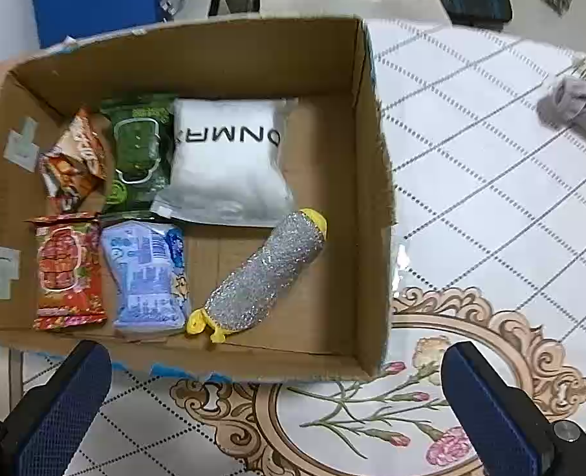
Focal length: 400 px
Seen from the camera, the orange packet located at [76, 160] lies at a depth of 32cm.
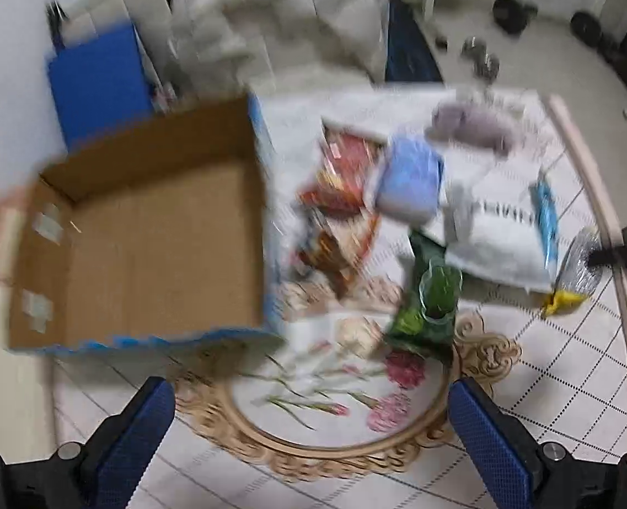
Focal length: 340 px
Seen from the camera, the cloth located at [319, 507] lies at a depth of 28cm.
